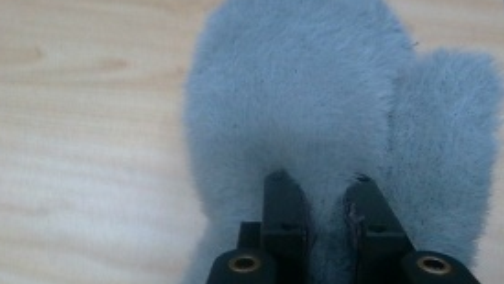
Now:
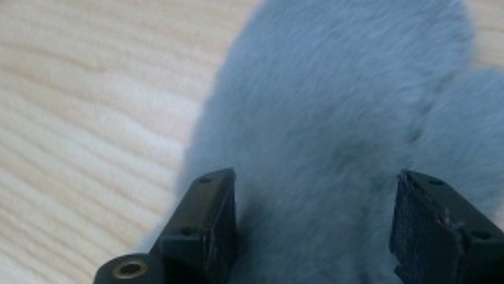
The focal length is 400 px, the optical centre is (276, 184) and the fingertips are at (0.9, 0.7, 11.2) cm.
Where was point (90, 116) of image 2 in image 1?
[44, 262]
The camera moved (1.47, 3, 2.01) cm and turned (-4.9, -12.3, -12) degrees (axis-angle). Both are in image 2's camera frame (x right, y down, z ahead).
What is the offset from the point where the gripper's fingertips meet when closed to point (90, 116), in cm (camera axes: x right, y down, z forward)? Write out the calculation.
Match in image 1: (44, 262)
Lens distortion: small
Without the rotation = (44, 262) rotated by (4.9, 12.3, 12) degrees = (142, 185)
Shift in y = 185 - 116 = 69 px
Pixels from centre = 185 - 184 = 1 px
Depth = (focal length · move down - pixels from centre · move ahead) / shift = (400 · 3 - 1 · 2.01) / 69 = (1200 - 2.01) / 69 = 1197.99 / 69 = 17.4 cm
Right of the camera = (x - centre x) · depth / focal length = (90 - 276) · 17.4 / 400 = -8.1 cm
Down from the camera = (y - centre y) · depth / focal length = (116 - 184) · 17.4 / 400 = -3.0 cm
From the fingertips = (right, down, depth) - fingertips = (-8.1, -3.0, 17.4) - (0.9, 0.7, 11.2) = (-9.0, -3.7, 6.2) cm
Between the fingers? no
